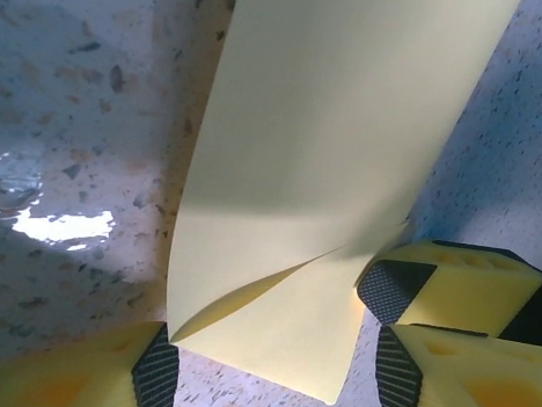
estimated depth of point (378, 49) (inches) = 3.8
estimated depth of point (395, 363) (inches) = 3.3
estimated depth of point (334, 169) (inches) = 4.2
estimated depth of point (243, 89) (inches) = 3.1
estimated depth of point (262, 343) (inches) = 5.1
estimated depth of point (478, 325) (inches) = 6.3
